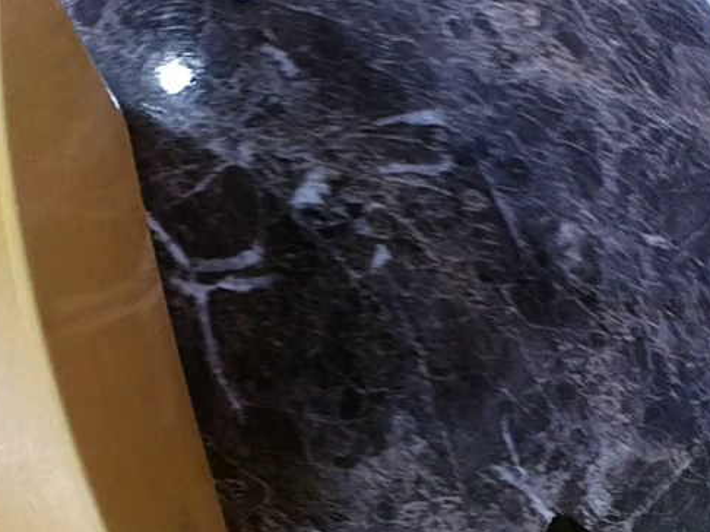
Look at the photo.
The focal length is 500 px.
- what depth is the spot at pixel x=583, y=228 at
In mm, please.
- The distance from the camera to the spot at pixel x=583, y=228 is 161 mm.
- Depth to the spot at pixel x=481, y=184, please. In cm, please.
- The distance between the lens and the spot at pixel x=481, y=184 is 16.0 cm.
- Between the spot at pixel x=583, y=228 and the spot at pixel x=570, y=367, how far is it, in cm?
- In the real scene, the spot at pixel x=570, y=367 and the spot at pixel x=583, y=228 are separated by 4.9 cm, point to point.
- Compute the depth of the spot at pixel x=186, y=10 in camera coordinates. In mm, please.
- From the lens, the spot at pixel x=186, y=10 is about 157 mm away.
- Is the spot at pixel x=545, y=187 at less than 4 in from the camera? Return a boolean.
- False
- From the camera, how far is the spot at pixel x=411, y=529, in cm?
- The spot at pixel x=411, y=529 appears at a camera distance of 16.0 cm.
